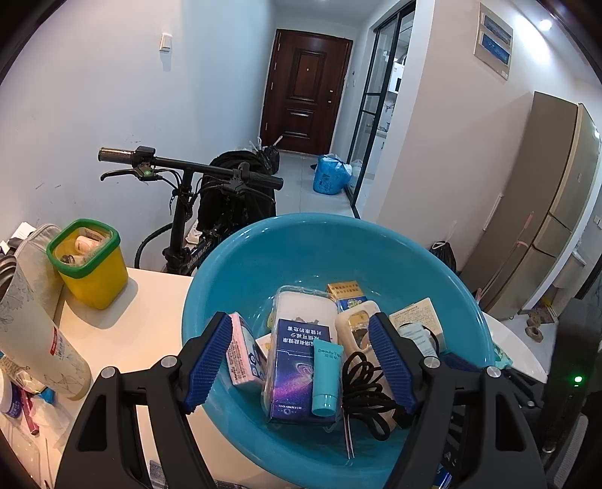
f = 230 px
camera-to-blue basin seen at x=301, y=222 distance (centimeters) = 32.2
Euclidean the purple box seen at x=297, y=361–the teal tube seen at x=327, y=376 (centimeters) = 3.0
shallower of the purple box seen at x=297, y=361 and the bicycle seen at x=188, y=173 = purple box
